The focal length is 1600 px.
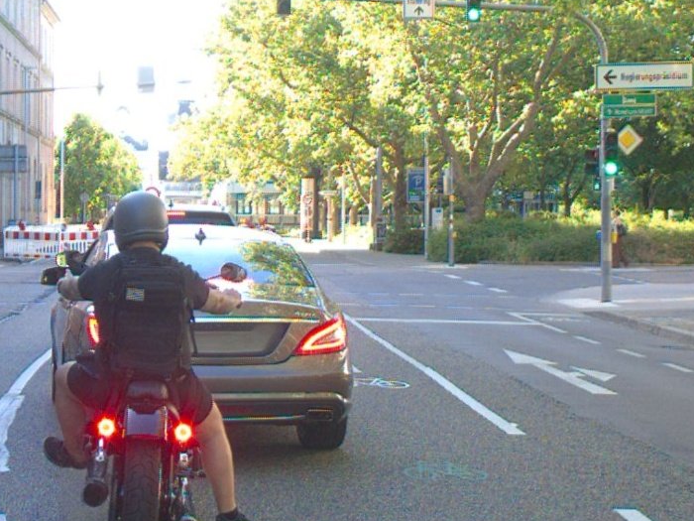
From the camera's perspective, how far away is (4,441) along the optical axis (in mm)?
10906

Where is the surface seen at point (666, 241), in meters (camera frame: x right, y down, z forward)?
(10.35, -0.59, 53.11)

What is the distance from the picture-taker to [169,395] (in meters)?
6.92

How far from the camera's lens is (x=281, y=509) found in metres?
8.49

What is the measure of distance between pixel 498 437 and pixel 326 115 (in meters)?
61.5

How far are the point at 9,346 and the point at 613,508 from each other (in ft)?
37.2

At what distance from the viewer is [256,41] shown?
74671mm

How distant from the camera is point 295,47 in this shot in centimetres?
7090

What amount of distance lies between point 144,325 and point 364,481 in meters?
2.76

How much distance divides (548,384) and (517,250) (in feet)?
128

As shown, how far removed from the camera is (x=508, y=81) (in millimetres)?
58005

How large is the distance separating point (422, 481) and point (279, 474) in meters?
0.85

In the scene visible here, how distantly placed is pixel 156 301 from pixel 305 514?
1828mm

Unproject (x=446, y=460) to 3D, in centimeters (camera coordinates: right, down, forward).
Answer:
(62, 121, 1030)

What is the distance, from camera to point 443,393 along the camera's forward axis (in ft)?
46.8

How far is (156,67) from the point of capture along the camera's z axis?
51.5 m

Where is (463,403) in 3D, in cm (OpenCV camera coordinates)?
(96, 113, 1352)

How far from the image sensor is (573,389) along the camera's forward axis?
49.0 feet
